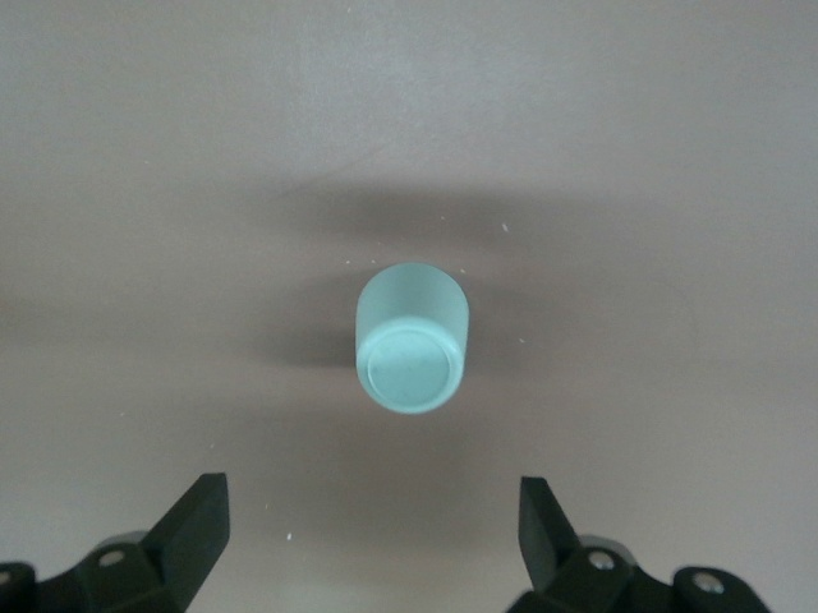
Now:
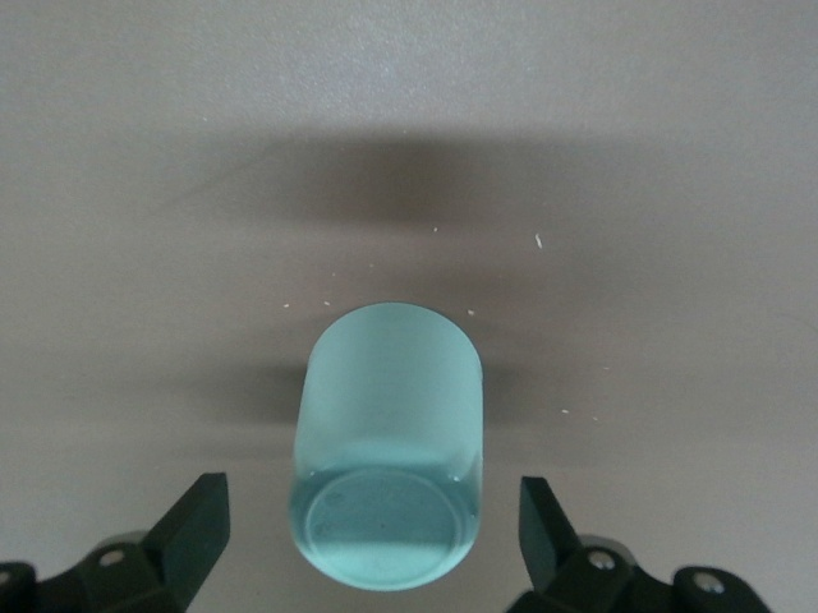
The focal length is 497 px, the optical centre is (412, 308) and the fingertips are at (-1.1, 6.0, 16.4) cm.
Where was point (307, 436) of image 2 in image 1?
[363, 325]
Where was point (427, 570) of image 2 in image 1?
[432, 396]
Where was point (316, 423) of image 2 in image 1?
[368, 319]
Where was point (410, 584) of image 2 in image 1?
[422, 407]
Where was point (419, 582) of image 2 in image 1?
[428, 407]
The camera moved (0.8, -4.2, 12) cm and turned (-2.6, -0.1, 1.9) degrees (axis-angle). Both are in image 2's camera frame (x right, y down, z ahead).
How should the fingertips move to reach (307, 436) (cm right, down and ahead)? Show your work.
Match in image 1: (363, 325)
Lens distortion: small
Corrected for the turn = (363, 325) rotated by (2.6, 0.1, -1.9) degrees = (364, 304)
Disparity in y = 304 − 436 = -132 px
Pixels from centre = 304 − 308 = -4 px
Depth = (focal length × move down − pixels from centre × move ahead) ÷ disparity = (497 × (-4.2) − (-4) × 12) ÷ (-132) = (-2087.4 − (-48)) ÷ (-132) = -2039.4 ÷ (-132) = 15.5 cm
Right of the camera = (x − centre x) × depth ÷ focal length = (307 − 412) × 15.5 ÷ 497 = -3.3 cm
Down from the camera = (y − centre y) × depth ÷ focal length = (436 − 308) × 15.5 ÷ 497 = 4.0 cm
Offset = (right, down, depth) − fingertips = (-3.3, 4.0, 15.5) − (-1.1, 6.0, 16.4) = (-2.2, -2.0, -0.9) cm
Between the fingers? no
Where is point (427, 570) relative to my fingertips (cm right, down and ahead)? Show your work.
Match in image 1: (432, 396)
Lens distortion: small
Corrected for the turn = (432, 396) rotated by (2.6, 0.1, -1.9) degrees = (435, 372)
Disparity in y = 372 − 570 = -198 px
Pixels from centre = 372 − 308 = 64 px
Depth = (focal length × move down − pixels from centre × move ahead) ÷ disparity = (497 × (-4.2) − 64 × 12) ÷ (-198) = (-2087.4 − 768) ÷ (-198) = -2855.4 ÷ (-198) = 14.4 cm
Right of the camera = (x − centre x) × depth ÷ focal length = (427 − 412) × 14.4 ÷ 497 = 0.4 cm
Down from the camera = (y − centre y) × depth ÷ focal length = (570 − 308) × 14.4 ÷ 497 = 7.6 cm
Offset = (right, down, depth) − fingertips = (0.4, 7.6, 14.4) − (-1.1, 6.0, 16.4) = (1.5, 1.6, -2.0) cm
Between the fingers? maybe
